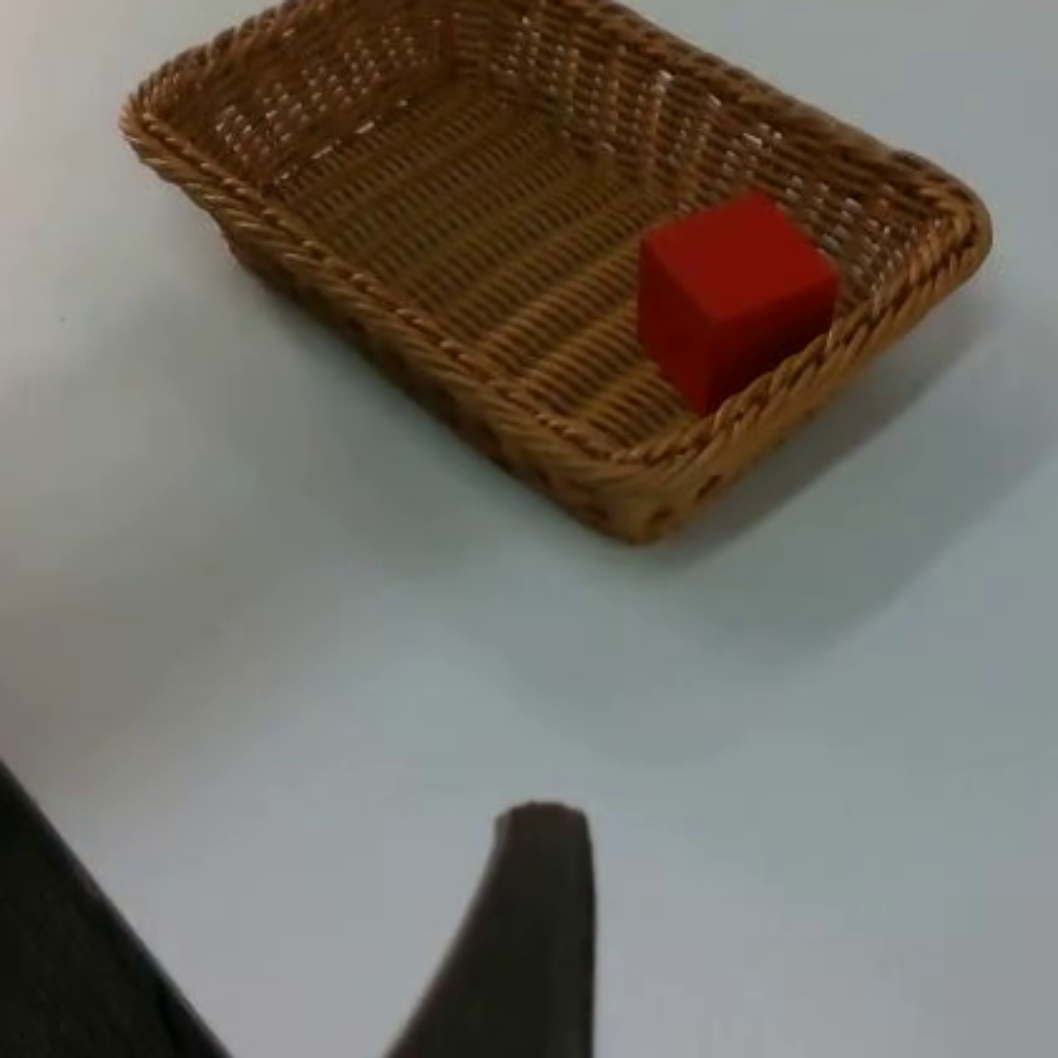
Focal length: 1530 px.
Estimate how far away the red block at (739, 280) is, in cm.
52.8
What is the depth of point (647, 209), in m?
0.607
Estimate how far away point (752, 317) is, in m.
0.482
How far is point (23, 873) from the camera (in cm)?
129.3
